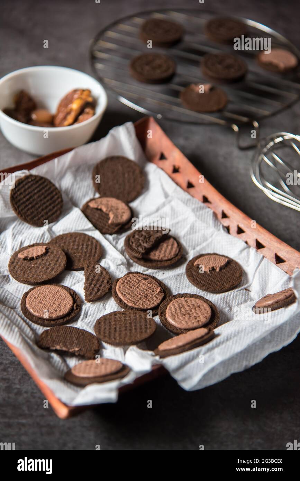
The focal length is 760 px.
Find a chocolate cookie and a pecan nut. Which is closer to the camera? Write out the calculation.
Chocolate cookie: at (96, 372), depth ≈ 45.7 cm
Pecan nut: at (71, 107), depth ≈ 63.2 cm
Depths: 45.7 < 63.2
Closer: chocolate cookie
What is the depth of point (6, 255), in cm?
54.3
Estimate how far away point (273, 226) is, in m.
0.62
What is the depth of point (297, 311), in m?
0.48
